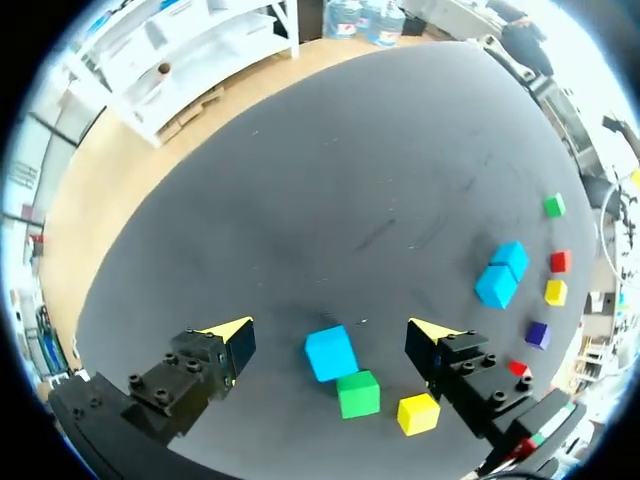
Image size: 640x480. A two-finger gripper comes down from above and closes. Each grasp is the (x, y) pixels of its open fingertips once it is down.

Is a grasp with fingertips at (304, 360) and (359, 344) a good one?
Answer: Yes

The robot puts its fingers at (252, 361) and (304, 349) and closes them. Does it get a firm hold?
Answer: No

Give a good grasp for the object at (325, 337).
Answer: [[298, 357], [362, 339]]

